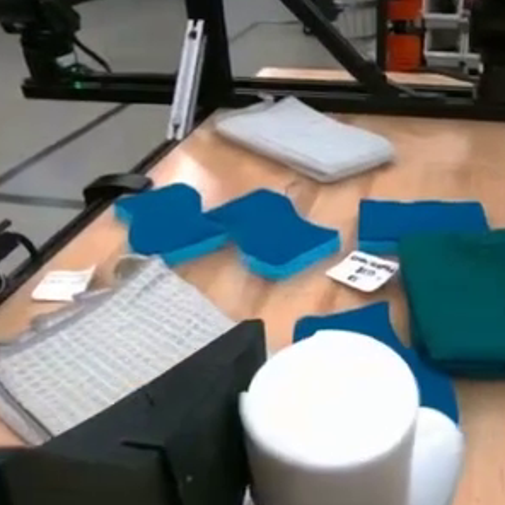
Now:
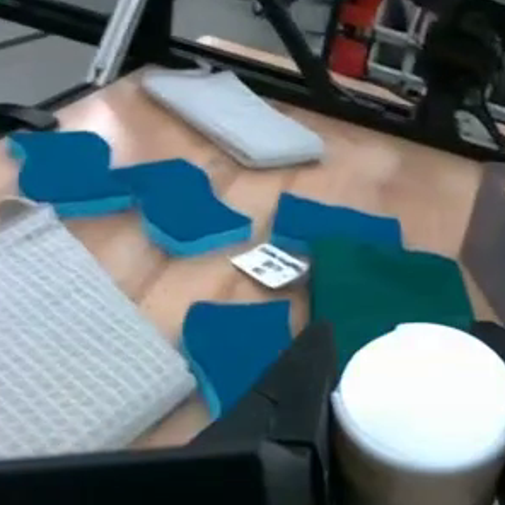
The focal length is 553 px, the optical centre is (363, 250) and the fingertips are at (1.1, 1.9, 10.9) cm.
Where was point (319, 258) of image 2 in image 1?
[407, 255]
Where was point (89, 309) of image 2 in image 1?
[209, 342]
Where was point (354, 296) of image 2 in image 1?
[447, 285]
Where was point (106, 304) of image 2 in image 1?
[222, 335]
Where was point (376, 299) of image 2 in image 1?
[470, 284]
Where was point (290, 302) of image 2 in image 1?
[389, 302]
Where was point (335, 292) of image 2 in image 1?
[428, 285]
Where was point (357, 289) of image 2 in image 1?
[449, 278]
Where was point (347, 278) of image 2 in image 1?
[437, 270]
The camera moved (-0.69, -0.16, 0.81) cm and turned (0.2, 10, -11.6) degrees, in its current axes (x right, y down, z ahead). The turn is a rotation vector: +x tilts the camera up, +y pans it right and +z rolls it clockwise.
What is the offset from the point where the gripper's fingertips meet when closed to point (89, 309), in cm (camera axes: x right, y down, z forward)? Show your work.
In image 1: (209, 342)
Lens distortion: small
Corrected for the turn = (209, 342) rotated by (-0.2, -10, 11.6) degrees = (82, 305)
Parallax in x = 82 − 89 = -7 px, too small to triangulate
Estimated depth ≈ 28.1 cm
Right of the camera = (x − centre x) × depth / focal length = (89 − 363) × 28.1 / 553 = -13.9 cm
Down from the camera = (y − centre y) × depth / focal length = (309 − 250) × 28.1 / 553 = 3.0 cm
Offset = (right, down, depth) − fingertips = (-13.9, 3.0, 28.1) − (1.1, 1.9, 10.9) = (-15.0, 1.1, 17.2) cm
Would closing now pinch that exact spot? no
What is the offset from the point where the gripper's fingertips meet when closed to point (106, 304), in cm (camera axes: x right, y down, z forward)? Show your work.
In image 1: (222, 335)
Lens distortion: small
Corrected for the turn = (222, 335) rotated by (-0.2, -10, 11.6) degrees = (98, 300)
Parallax in x = 98 − 106 = -8 px, too small to triangulate
Estimated depth ≈ 28.8 cm
Right of the camera = (x − centre x) × depth / focal length = (106 − 363) × 28.8 / 553 = -13.4 cm
Down from the camera = (y − centre y) × depth / focal length = (304 − 250) × 28.8 / 553 = 2.8 cm
Offset = (right, down, depth) − fingertips = (-13.4, 2.8, 28.8) − (1.1, 1.9, 10.9) = (-14.5, 0.9, 17.9) cm
Would closing now pinch that exact spot? no
